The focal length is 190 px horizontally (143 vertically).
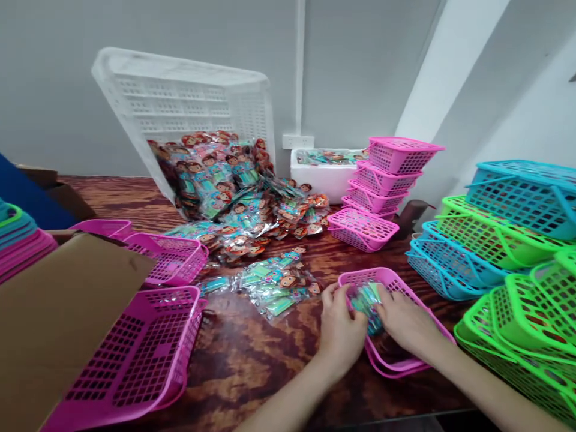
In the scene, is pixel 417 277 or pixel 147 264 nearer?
pixel 147 264

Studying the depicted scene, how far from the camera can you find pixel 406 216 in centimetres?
56.5

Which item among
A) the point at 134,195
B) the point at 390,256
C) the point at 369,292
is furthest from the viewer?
the point at 134,195

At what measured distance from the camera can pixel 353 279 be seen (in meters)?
0.423

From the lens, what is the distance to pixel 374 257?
1.897 ft

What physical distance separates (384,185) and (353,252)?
0.303 metres

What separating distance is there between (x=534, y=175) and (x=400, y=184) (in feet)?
1.032

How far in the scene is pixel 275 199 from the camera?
67.3 centimetres

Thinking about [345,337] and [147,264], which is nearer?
[345,337]

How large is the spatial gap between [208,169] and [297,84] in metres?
0.687

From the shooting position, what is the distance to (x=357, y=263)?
556 mm

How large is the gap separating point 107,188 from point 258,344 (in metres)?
1.234

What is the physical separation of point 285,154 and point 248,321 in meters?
1.095

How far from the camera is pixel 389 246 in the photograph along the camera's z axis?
0.620 meters

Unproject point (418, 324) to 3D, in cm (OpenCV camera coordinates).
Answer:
(20.7, 23.0, 27.6)

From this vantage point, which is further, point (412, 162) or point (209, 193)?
point (209, 193)

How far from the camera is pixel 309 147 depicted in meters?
1.034

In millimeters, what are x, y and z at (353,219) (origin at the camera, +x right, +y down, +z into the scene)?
(222, 15, 609)

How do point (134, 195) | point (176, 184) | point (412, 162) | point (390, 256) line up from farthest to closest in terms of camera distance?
point (134, 195) > point (176, 184) > point (390, 256) > point (412, 162)

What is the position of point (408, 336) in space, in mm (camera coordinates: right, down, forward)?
(184, 245, 265)

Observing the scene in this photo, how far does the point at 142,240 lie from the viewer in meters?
0.554

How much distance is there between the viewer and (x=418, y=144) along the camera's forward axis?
488 millimetres

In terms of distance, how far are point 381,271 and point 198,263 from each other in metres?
0.455
